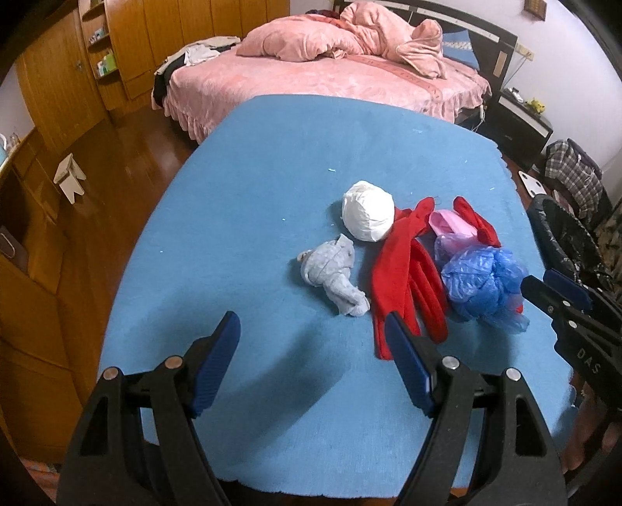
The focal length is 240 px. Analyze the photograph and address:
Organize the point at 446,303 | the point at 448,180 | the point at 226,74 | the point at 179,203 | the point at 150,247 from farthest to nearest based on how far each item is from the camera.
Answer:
the point at 226,74 > the point at 448,180 > the point at 179,203 > the point at 150,247 > the point at 446,303

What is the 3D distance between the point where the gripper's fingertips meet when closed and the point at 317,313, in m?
0.074

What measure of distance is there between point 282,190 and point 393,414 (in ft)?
0.857

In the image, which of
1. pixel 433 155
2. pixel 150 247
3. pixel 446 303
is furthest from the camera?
pixel 433 155

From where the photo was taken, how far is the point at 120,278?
2.476 feet

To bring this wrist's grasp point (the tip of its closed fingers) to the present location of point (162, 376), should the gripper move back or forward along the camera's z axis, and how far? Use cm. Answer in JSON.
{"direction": "back", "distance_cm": 7.0}

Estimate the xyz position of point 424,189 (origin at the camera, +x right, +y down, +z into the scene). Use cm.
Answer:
(15.1, -8.8, 28.7)

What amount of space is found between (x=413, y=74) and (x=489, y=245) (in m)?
1.050

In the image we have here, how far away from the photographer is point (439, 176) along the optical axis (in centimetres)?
30.5

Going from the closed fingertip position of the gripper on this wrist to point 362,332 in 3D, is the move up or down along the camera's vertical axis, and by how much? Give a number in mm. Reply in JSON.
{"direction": "down", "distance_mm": 31}

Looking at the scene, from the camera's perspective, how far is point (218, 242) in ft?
0.784

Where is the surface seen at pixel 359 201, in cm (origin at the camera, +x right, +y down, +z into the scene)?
(4.2, -4.8, 20.8)

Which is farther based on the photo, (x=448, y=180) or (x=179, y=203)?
(x=448, y=180)

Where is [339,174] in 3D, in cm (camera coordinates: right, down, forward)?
(3.5, -10.5, 29.4)

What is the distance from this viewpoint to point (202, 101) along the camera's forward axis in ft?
2.491

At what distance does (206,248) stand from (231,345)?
16.3 cm

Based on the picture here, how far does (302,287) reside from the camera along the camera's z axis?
0.215 meters

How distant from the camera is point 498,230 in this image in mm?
258

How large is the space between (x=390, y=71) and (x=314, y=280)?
1030 mm

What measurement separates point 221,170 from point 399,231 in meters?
0.247

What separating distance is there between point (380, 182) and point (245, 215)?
0.172m

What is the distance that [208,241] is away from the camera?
23.9 cm

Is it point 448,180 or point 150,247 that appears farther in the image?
point 448,180

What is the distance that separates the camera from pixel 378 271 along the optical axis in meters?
0.197

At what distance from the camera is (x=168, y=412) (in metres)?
0.047

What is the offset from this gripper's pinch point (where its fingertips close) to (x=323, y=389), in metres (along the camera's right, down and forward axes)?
(0.009, 0.072, 0.039)
